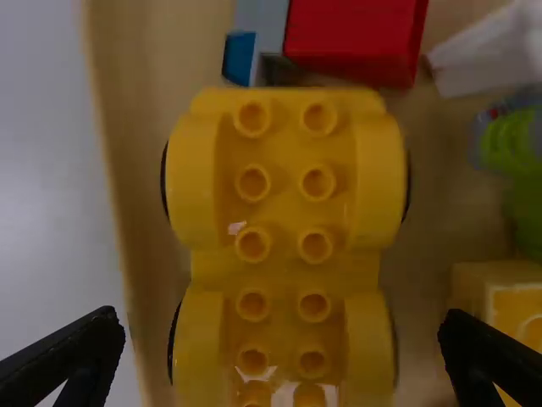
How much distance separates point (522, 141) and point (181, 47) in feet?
0.318

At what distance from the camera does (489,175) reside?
0.106 metres

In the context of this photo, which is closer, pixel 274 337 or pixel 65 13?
pixel 274 337

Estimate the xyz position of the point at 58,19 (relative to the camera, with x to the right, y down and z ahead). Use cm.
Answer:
(-7.1, -6.0, 10.5)

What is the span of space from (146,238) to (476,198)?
0.109 m

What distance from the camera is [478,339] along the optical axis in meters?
0.077

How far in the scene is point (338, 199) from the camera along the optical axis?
0.261 ft

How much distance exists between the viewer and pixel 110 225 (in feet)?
0.339

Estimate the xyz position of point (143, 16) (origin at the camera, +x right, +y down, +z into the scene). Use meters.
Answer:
(-0.042, -0.060, 0.103)

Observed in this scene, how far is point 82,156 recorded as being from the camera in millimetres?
110

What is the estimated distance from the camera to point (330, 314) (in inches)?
3.30

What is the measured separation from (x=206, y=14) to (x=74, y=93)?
5.1 cm

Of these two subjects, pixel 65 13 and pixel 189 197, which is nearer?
pixel 189 197

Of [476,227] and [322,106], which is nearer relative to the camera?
[322,106]

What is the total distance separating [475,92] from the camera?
10.3 centimetres

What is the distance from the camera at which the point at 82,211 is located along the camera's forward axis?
113 mm

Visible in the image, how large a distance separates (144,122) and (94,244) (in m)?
0.046
